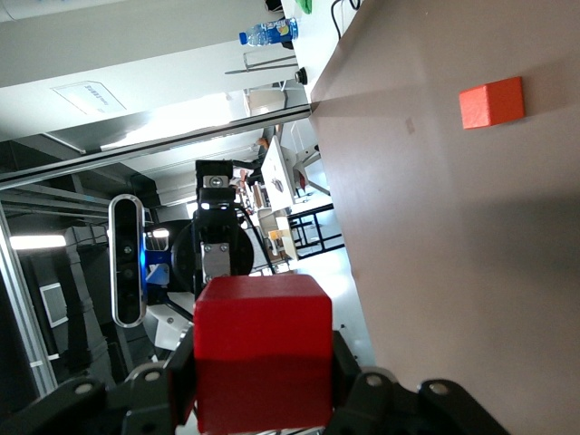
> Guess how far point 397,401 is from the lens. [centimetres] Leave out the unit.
10.9
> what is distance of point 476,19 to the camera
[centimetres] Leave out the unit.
45.8
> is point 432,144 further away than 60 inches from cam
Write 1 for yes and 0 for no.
0
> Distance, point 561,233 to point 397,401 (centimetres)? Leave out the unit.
42.4
